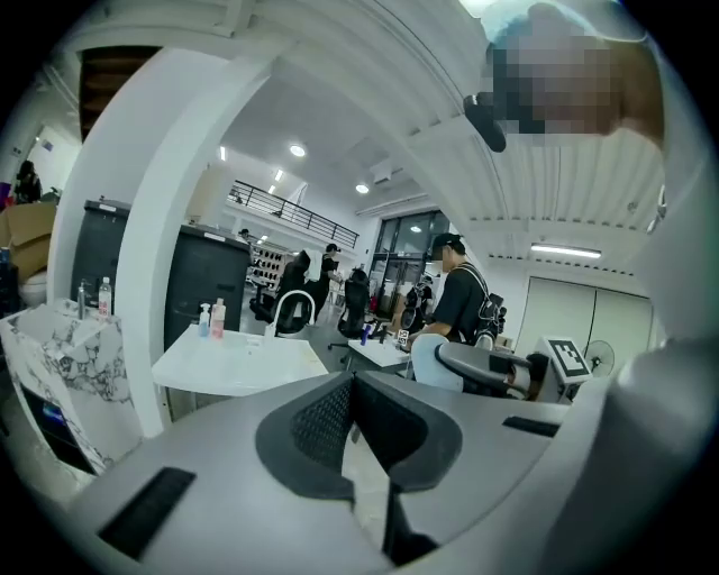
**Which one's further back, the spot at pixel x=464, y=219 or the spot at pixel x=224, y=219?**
the spot at pixel x=224, y=219

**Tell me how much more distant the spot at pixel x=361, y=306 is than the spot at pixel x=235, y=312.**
around 0.98 m

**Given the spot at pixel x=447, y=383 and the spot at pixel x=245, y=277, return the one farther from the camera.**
the spot at pixel x=245, y=277

